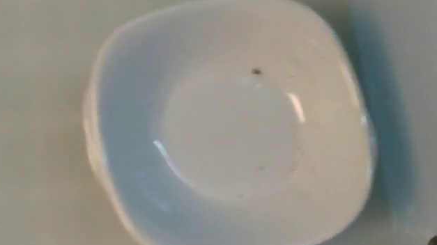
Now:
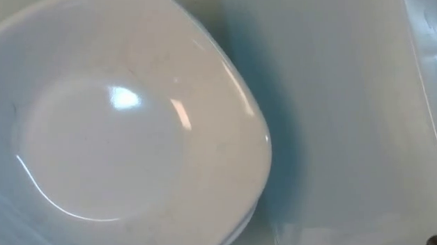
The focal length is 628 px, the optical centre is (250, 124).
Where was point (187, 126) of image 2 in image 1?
[302, 119]
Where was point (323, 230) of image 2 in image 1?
[434, 219]
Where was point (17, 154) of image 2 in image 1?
[154, 135]
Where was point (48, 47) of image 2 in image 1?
[182, 40]
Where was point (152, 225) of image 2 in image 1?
[269, 205]
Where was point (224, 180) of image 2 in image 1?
[338, 167]
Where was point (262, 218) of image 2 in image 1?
[376, 202]
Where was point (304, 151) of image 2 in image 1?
[419, 142]
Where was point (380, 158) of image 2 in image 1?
out of view
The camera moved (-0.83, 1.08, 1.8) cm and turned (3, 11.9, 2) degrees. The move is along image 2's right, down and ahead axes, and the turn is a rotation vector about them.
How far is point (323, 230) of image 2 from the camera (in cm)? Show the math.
In image 1: (434, 219)
Lens distortion: small
Corrected for the turn = (434, 219) rotated by (-3, -11.9, -2) degrees = (303, 245)
Disparity in x = 303 - 323 = -20 px
Pixels from centre = 303 - 250 = 53 px
Depth = (focal length × move right - pixels from centre × move ahead) / disparity = (628 × (-0.83) - 53 × 1.8) / (-20) = (-521.24 - 95.4) / (-20) = -616.64 / (-20) = 30.8 cm
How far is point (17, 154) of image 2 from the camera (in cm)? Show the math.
In image 1: (154, 135)
Lens distortion: small
Corrected for the turn = (154, 135) rotated by (-3, -11.9, -2) degrees = (15, 176)
Disparity in y = 176 - 154 = 22 px
Pixels from centre = 176 - 124 = 52 px
Depth = (focal length × move down - pixels from centre × move ahead) / disparity = (628 × 1.08 - 52 × 1.8) / 22 = (678.24 - 93.6) / 22 = 584.64 / 22 = 26.6 cm
